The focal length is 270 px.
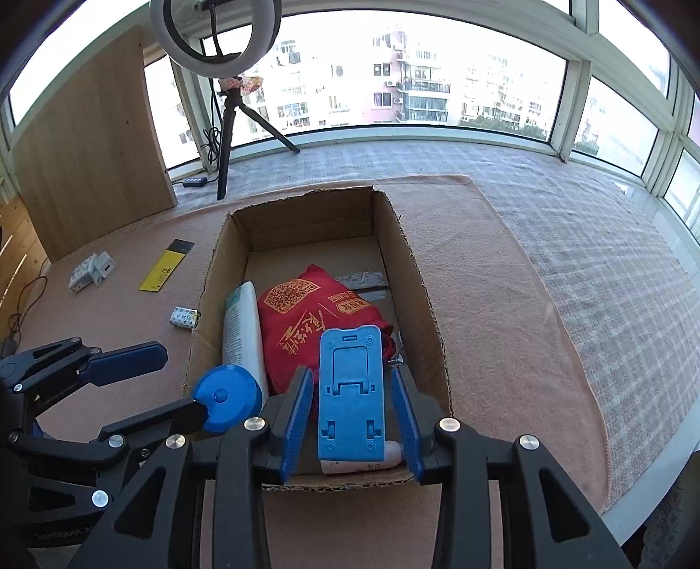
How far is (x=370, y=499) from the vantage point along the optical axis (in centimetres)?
16.2

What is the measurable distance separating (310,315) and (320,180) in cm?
30.1

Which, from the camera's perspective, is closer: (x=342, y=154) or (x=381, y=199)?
(x=381, y=199)

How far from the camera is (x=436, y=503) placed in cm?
15.6

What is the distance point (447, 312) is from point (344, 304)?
0.356ft

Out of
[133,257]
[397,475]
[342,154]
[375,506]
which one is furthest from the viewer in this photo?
[342,154]

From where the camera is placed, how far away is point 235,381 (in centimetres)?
15.1

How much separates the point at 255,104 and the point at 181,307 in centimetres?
45.7

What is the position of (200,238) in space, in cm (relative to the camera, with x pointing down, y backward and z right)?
(-9.7, -34.4, -22.1)

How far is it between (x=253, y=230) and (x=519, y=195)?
0.426 metres

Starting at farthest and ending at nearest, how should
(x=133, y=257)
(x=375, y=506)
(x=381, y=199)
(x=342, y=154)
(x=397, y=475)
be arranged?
(x=342, y=154) → (x=133, y=257) → (x=381, y=199) → (x=375, y=506) → (x=397, y=475)

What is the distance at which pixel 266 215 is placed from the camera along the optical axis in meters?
0.275

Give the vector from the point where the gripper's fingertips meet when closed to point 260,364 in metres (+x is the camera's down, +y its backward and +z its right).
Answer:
(0.006, -0.052, -0.066)

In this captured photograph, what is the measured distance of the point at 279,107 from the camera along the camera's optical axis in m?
0.448

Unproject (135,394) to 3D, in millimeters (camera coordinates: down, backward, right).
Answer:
(98, -212, -234)

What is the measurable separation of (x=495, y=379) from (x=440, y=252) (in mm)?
156

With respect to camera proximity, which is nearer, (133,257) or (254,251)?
(254,251)

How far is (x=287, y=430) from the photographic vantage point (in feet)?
0.256

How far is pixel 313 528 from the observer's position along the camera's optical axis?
149 mm

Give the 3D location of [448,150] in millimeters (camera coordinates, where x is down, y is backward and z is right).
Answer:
(-321, -474, 202)

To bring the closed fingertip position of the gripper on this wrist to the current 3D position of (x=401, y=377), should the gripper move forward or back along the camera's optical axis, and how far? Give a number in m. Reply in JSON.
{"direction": "back", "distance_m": 0.019}

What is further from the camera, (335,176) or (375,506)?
(335,176)

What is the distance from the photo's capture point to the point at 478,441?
2.69 inches

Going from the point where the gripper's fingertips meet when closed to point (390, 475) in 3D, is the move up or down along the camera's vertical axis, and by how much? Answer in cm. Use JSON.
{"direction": "down", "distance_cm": 6.5}

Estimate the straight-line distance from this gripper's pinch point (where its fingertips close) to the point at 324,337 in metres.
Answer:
0.025

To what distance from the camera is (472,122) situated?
0.498 metres

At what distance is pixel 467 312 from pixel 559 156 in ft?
2.241
